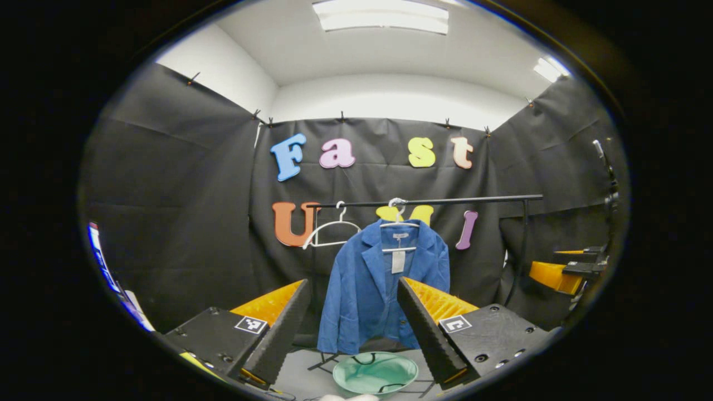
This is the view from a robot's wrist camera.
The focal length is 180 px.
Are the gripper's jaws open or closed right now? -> The gripper is open.
Depth order question: does the blue jacket at x=373, y=284 come after the point at x=424, y=189 going away from the camera? Return a boolean. -> false
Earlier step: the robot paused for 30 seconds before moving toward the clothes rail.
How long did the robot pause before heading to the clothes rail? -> 30 seconds
How far off is the point at x=360, y=97 from whoever took this picture? -> Relative to the camera, the point at x=360, y=97 sits at a depth of 1.575 m.
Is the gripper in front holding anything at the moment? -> Nothing, it's empty.
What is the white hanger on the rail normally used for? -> It is used for hanging up clothes.
